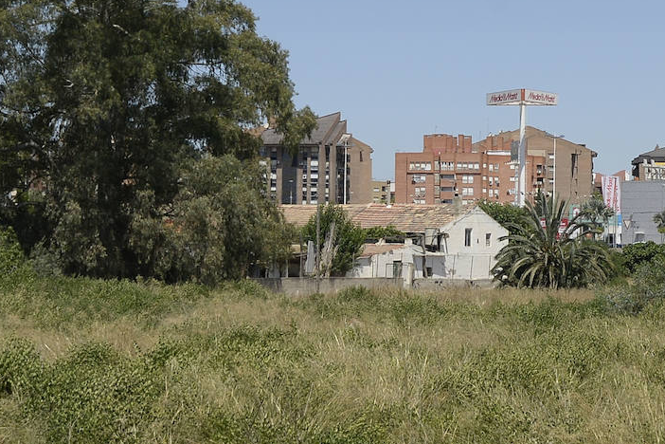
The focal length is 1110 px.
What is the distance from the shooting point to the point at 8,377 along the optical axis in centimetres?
1227

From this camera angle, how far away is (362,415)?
1091 cm

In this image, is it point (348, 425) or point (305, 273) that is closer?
point (348, 425)

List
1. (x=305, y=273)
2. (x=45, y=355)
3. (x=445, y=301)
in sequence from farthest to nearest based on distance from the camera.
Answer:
(x=305, y=273)
(x=445, y=301)
(x=45, y=355)

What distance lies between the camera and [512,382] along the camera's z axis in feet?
39.5

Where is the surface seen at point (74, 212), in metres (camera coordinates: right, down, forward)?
(-7.68, -0.32, 33.69)

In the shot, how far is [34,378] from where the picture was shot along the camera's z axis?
465 inches

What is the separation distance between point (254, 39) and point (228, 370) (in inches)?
1015

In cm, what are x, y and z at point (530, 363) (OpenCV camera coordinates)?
(230, 164, 1293)

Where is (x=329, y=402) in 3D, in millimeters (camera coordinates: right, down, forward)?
(-27, 1768, 11128)

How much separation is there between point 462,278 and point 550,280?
2701cm

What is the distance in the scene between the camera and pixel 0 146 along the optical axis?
1383 inches

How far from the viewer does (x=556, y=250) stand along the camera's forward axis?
38.1 m

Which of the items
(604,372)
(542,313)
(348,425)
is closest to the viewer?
(348,425)

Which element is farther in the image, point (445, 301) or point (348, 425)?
point (445, 301)

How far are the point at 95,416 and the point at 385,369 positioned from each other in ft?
13.3

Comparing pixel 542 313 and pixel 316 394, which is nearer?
pixel 316 394

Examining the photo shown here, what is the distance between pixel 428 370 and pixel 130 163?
977 inches

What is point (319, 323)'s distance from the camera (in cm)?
2176

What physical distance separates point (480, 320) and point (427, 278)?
127 feet

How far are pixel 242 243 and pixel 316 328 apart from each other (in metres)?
15.2

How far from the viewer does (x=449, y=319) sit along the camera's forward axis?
23.1 m

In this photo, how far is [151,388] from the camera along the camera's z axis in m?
11.3
